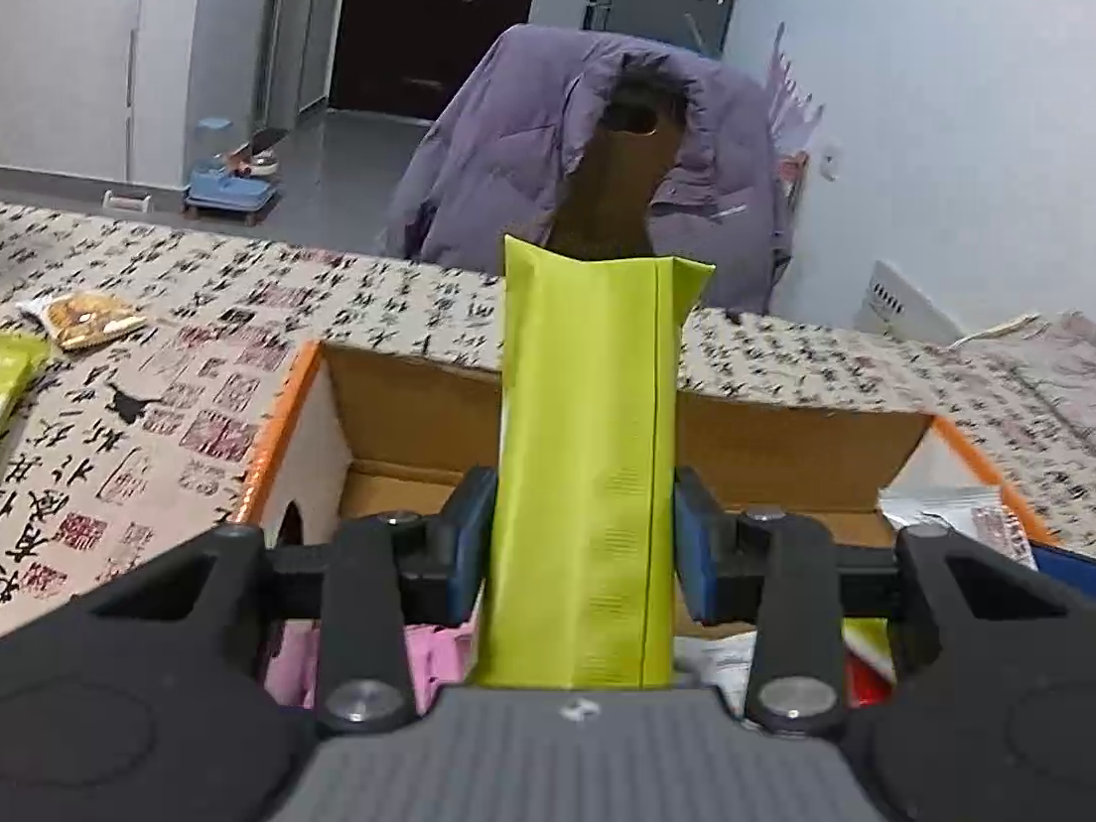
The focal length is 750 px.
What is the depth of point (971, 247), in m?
1.260
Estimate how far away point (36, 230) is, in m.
0.502
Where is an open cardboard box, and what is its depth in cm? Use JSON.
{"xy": [284, 425], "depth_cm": 25.5}
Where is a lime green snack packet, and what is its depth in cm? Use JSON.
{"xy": [590, 464], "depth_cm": 14.3}
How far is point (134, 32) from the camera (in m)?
2.186
